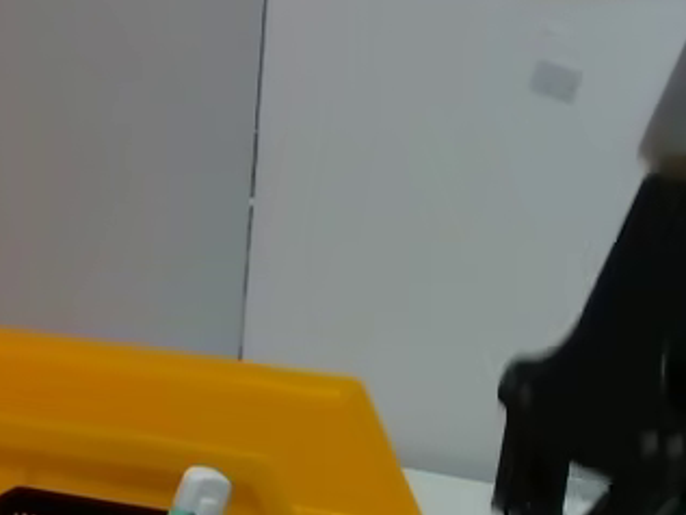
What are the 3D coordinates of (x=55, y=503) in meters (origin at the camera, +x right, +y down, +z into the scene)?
(-0.093, 0.080, 0.426)

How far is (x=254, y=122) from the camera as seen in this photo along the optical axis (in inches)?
35.68

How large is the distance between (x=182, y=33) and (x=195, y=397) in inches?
11.26

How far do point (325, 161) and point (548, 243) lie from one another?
0.527ft

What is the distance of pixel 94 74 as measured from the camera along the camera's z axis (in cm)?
71.3

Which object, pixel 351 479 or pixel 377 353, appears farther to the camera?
pixel 377 353

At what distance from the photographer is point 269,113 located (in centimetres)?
90.6

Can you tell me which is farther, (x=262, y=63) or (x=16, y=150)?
(x=262, y=63)

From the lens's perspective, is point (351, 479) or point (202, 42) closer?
point (351, 479)

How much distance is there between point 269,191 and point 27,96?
27.6 centimetres

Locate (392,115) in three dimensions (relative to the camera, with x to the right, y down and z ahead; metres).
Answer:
(0.033, -0.094, 0.884)

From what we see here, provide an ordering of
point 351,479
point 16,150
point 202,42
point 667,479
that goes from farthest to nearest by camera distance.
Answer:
point 202,42 → point 16,150 → point 351,479 → point 667,479

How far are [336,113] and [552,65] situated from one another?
14.7cm

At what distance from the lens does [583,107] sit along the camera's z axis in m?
0.85

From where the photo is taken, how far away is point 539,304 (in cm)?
87.0

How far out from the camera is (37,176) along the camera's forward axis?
2.216 ft

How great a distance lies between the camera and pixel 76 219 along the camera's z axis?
0.71 m

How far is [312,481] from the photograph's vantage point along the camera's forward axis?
0.58 metres

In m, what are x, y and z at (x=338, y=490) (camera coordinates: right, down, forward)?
(-0.002, 0.104, 0.580)

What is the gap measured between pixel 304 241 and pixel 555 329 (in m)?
0.18

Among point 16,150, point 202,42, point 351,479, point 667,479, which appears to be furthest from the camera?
point 202,42

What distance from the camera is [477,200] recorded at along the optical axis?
87.4 cm

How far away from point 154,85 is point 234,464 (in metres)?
0.38
